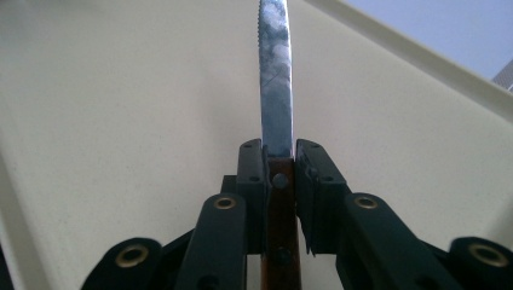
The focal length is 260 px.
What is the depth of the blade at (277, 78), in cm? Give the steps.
Physical span ≈ 1.1 cm
Edges: (260, 78), (291, 78)
Apparent span = 291 - 260 = 31 px
Depth = focal length × physical span / apparent span = 260 × 1.1 / 31 = 9.2 cm
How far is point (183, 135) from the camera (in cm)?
15.8
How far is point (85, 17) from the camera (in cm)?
22.3
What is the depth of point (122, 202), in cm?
13.5
